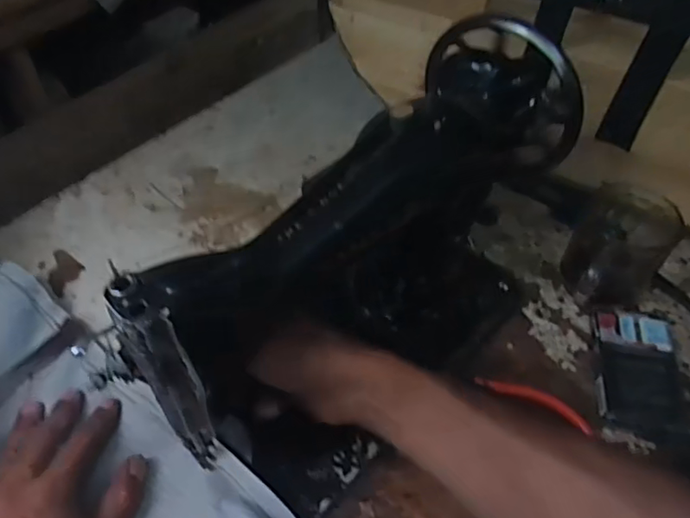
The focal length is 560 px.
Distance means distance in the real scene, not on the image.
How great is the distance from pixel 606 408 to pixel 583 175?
213 mm

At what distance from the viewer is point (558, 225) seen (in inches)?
21.34

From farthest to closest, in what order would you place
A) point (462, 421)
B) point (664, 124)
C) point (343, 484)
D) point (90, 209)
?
1. point (90, 209)
2. point (664, 124)
3. point (343, 484)
4. point (462, 421)

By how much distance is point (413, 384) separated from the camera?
0.340 meters

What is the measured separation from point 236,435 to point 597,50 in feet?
1.416

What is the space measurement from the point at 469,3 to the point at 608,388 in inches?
13.60

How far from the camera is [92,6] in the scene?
0.585 m

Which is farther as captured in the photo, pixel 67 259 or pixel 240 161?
pixel 240 161

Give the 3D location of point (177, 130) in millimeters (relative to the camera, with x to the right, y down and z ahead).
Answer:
(-199, -153, 640)

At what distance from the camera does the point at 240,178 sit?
590mm

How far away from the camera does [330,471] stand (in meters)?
0.405

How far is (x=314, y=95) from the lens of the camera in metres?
0.664

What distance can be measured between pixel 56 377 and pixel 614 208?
484mm

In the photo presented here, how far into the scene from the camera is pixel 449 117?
36.9cm

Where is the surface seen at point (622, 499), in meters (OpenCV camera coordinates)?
(0.141, 0.122, 0.301)

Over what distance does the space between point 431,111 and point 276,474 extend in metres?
0.274

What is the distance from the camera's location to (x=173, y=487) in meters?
0.388

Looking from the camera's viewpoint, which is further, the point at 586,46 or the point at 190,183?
the point at 190,183

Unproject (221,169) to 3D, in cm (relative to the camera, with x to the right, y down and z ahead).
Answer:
(-13.7, -10.0, 60.1)

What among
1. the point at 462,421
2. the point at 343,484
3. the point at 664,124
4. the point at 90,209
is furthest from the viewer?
the point at 90,209

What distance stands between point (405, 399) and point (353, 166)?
0.146 metres

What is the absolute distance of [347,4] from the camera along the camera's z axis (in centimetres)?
56.2

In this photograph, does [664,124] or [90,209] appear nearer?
[664,124]
